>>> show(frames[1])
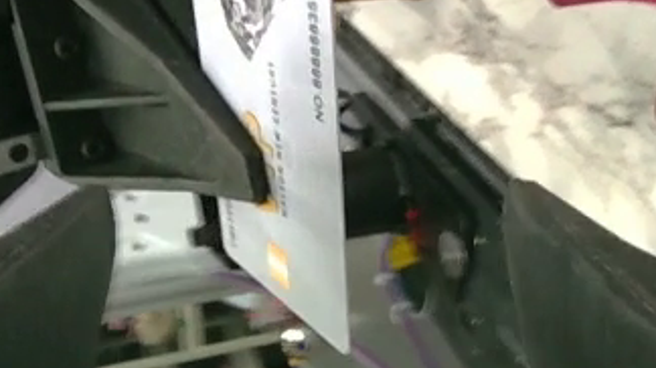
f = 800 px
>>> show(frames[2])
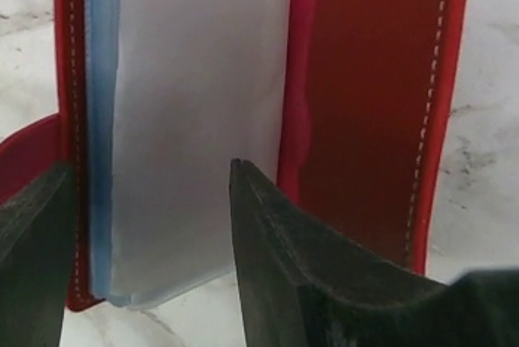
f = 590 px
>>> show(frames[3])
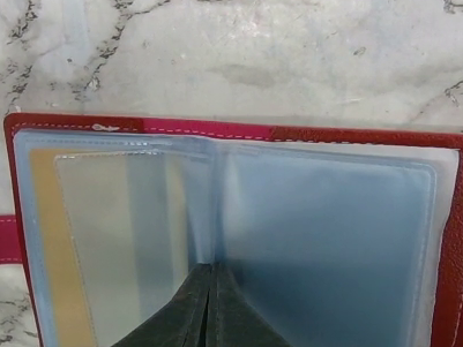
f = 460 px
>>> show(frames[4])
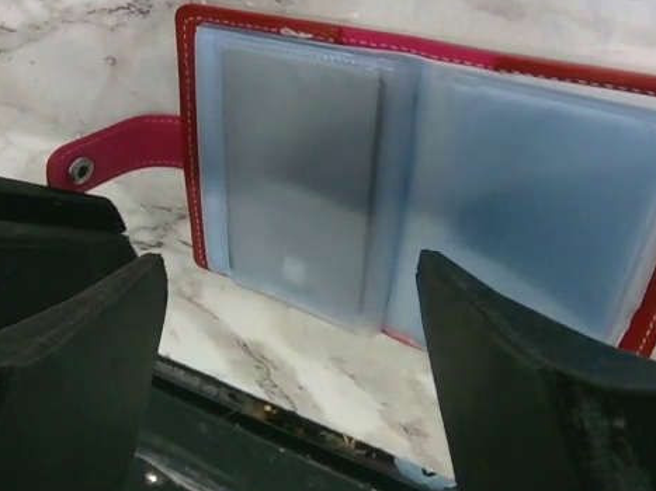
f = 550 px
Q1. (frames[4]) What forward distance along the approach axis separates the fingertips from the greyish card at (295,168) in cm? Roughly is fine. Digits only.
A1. 4

